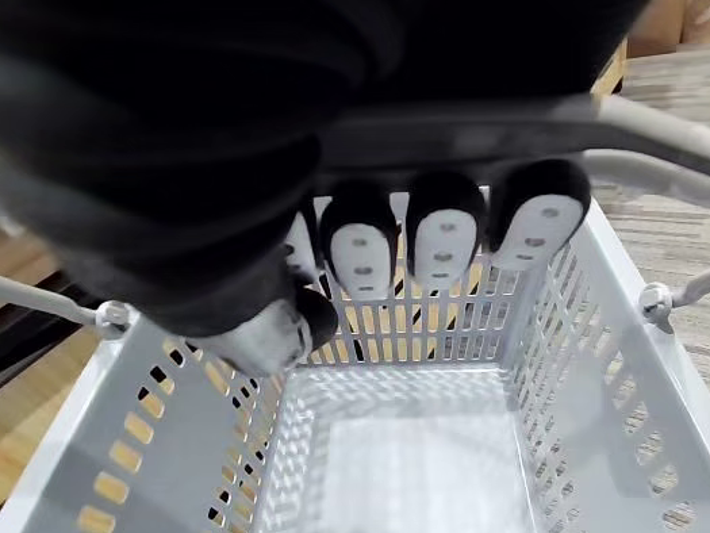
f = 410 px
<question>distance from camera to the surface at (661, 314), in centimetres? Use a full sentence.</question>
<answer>The range from the camera to the surface at (661, 314) is 15.4 cm.</answer>
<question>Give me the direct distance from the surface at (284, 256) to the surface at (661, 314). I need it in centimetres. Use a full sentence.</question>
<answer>The actual distance between the surface at (284, 256) and the surface at (661, 314) is close to 15.4 cm.</answer>
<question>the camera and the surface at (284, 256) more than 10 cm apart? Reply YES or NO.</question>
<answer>NO</answer>
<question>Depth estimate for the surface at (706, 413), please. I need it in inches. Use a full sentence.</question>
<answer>In this image, the depth of the surface at (706, 413) is roughly 4.9 in.</answer>
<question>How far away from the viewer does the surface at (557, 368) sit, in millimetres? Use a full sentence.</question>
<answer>The surface at (557, 368) sits 257 mm from the camera.</answer>
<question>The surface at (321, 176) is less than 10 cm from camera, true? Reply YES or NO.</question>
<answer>YES</answer>
